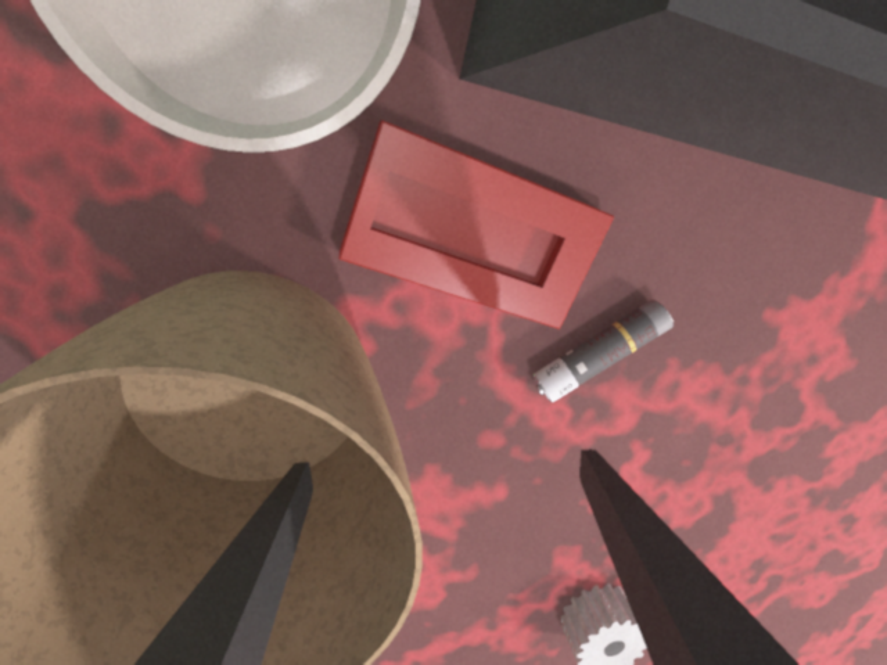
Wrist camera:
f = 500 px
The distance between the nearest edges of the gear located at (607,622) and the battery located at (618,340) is 101 millimetres.
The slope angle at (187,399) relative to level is 0 deg.
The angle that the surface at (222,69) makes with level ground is 0 deg.
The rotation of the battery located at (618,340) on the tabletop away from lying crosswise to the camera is 32 deg.
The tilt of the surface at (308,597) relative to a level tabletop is 85 deg.
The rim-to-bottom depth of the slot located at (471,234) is 4 millimetres.
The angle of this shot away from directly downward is 25 deg.
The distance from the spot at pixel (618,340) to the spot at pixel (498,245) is 48 millimetres.
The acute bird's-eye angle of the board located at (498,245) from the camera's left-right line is 21 deg.
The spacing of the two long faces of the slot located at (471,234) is 15 millimetres.
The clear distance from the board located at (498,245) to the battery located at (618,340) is 11 millimetres.
